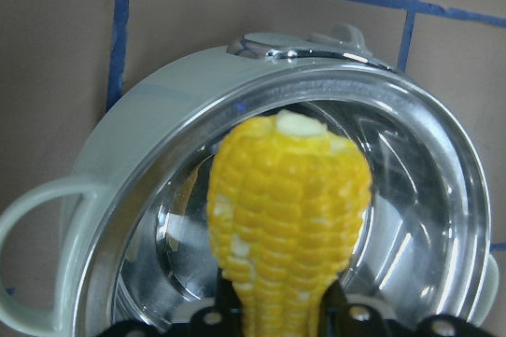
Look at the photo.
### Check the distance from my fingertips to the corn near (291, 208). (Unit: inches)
Around 2.1 in to the corn near (291, 208).

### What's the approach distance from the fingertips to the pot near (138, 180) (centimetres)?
I'd say 2.0 cm.

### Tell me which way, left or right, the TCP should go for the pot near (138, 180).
From what I can see, left.

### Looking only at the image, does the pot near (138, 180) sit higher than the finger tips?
Yes.

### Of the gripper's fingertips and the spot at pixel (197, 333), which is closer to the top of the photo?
The gripper's fingertips are closer to the top edge than the spot at pixel (197, 333).

